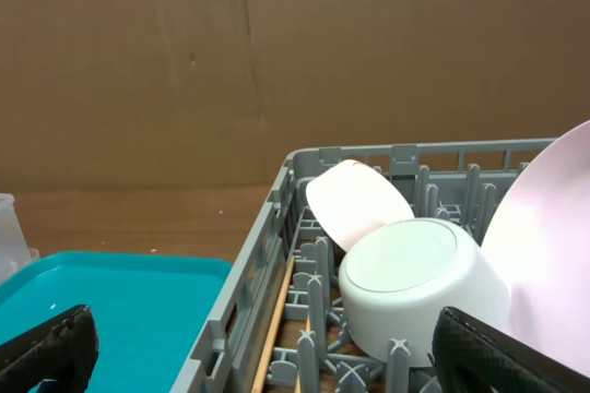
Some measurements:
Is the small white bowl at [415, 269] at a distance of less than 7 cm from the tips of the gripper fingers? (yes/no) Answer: No
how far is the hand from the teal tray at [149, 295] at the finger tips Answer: Approx. 33.9 cm
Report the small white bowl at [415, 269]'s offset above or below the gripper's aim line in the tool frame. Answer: Down 6.5 cm
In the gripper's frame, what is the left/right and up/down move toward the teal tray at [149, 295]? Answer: Left 13.1 cm, down 19.7 cm
